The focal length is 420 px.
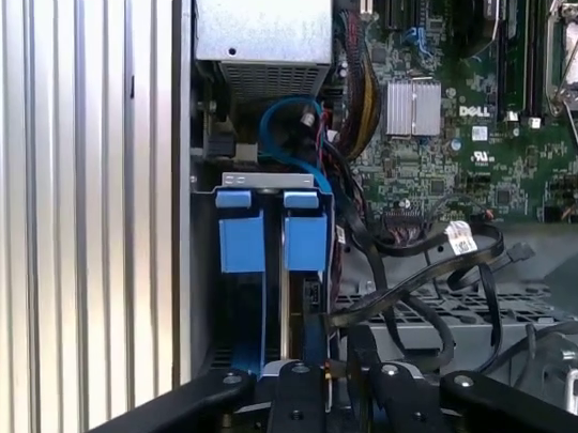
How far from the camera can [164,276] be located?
363 mm

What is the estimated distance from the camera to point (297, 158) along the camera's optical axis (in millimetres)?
267

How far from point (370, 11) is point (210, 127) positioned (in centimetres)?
18.5

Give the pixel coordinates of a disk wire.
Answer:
(355, 313)

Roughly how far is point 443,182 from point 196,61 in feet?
0.759

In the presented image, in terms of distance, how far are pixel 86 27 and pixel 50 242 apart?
0.181 meters

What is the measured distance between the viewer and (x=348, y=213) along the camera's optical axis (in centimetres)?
24.5

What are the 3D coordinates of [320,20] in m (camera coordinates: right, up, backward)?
(0.015, 0.090, -0.192)

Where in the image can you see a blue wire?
(284,120)

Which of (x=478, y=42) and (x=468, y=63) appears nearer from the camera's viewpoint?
(x=478, y=42)

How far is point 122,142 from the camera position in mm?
355

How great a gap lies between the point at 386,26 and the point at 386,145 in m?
0.093

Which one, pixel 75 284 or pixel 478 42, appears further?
pixel 75 284

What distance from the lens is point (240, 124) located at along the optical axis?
0.291 metres

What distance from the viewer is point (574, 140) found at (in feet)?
1.134

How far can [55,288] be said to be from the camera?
35.9 centimetres

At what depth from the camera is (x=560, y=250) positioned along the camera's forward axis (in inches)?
14.37

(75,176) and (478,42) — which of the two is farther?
(75,176)

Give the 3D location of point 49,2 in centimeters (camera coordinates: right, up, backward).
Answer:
(-19.6, 17.5, -34.6)
